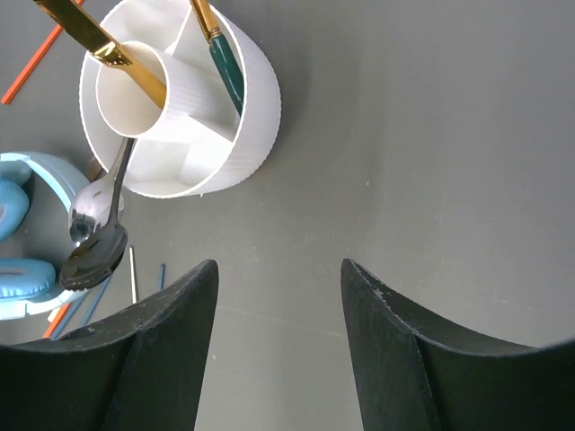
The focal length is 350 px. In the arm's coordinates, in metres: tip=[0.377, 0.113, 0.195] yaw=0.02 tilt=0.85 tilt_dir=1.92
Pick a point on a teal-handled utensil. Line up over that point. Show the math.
Teal-handled utensil: pixel (220, 49)
Where the gripper would land: (348, 227)
Error right in the image ≈ -0.077 m
Error up in the image ≈ 0.130 m
Image right, in the arm's axes = (cos(yaw), sin(yaw)) = (cos(0.02), sin(0.02)) = (1.000, 0.020)
Image up, in the arm's axes = (-sin(yaw), cos(yaw)) = (-0.020, 1.000)
Move = error right * image right + error up * image up = -0.077 * (1.000, 0.020) + 0.130 * (-0.020, 1.000) = (-0.080, 0.128) m
Goal = tip + move = (0.377, 0.113) + (-0.080, 0.128) = (0.297, 0.241) m
Distance to move = sqrt((-0.080)^2 + 0.128^2) = 0.151 m
Lined up before the move (within 0.02 m)? 0.151 >= 0.02, so no
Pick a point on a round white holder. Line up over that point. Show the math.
Round white holder: pixel (228, 145)
Where the gripper would land: (348, 227)
Error right in the image ≈ -0.070 m
Error up in the image ≈ 0.062 m
Image right, in the arm's axes = (cos(yaw), sin(yaw)) = (cos(0.02), sin(0.02)) = (1.000, 0.020)
Image up, in the arm's axes = (-sin(yaw), cos(yaw)) = (-0.020, 1.000)
Move = error right * image right + error up * image up = -0.070 * (1.000, 0.020) + 0.062 * (-0.020, 1.000) = (-0.071, 0.061) m
Goal = tip + move = (0.377, 0.113) + (-0.071, 0.061) = (0.306, 0.174) m
Distance to move = sqrt((-0.071)^2 + 0.061^2) = 0.094 m
Lined up before the move (within 0.02 m)? 0.094 >= 0.02, so no
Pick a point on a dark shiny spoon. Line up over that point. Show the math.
Dark shiny spoon: pixel (96, 258)
Where the gripper would land: (348, 227)
Error right in the image ≈ -0.135 m
Error up in the image ≈ -0.012 m
Image right, in the arm's axes = (cos(yaw), sin(yaw)) = (cos(0.02), sin(0.02)) = (1.000, 0.020)
Image up, in the arm's axes = (-sin(yaw), cos(yaw)) = (-0.020, 1.000)
Move = error right * image right + error up * image up = -0.135 * (1.000, 0.020) + (-0.012) * (-0.020, 1.000) = (-0.135, -0.015) m
Goal = tip + move = (0.377, 0.113) + (-0.135, -0.015) = (0.242, 0.098) m
Distance to move = sqrt((-0.135)^2 + (-0.015)^2) = 0.136 m
Lined up before the move (within 0.02 m)? 0.136 >= 0.02, so no
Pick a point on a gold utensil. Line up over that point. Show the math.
Gold utensil: pixel (78, 24)
Where the gripper would land: (348, 227)
Error right in the image ≈ -0.140 m
Error up in the image ≈ 0.130 m
Image right, in the arm's axes = (cos(yaw), sin(yaw)) = (cos(0.02), sin(0.02)) = (1.000, 0.020)
Image up, in the arm's axes = (-sin(yaw), cos(yaw)) = (-0.020, 1.000)
Move = error right * image right + error up * image up = -0.140 * (1.000, 0.020) + 0.130 * (-0.020, 1.000) = (-0.143, 0.127) m
Goal = tip + move = (0.377, 0.113) + (-0.143, 0.127) = (0.234, 0.240) m
Distance to move = sqrt((-0.143)^2 + 0.127^2) = 0.191 m
Lined up before the move (within 0.02 m)? 0.191 >= 0.02, so no
